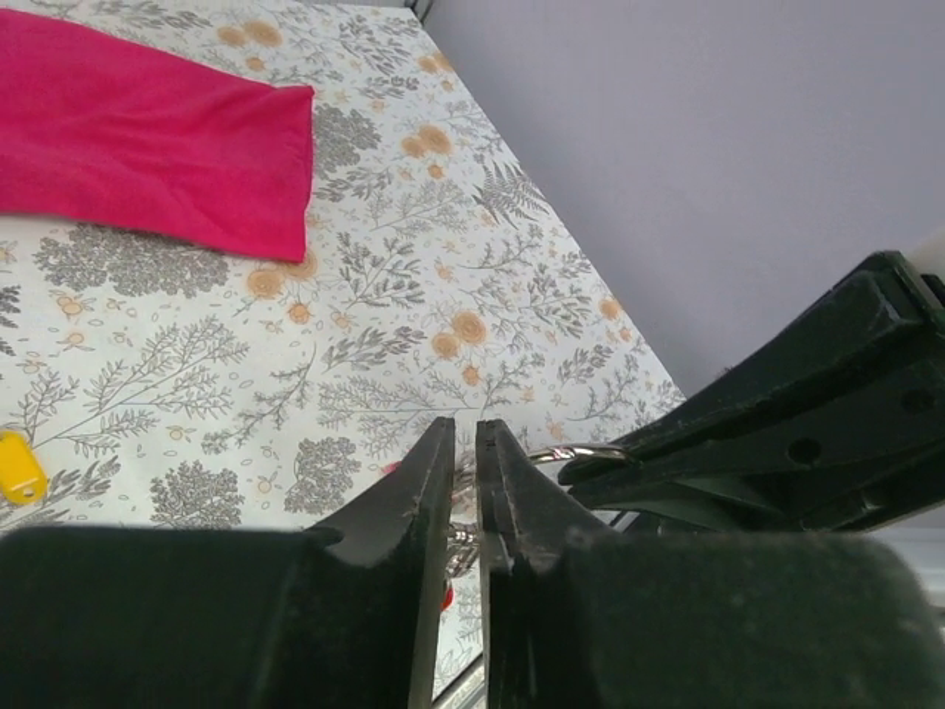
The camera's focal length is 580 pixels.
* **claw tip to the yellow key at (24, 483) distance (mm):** 340
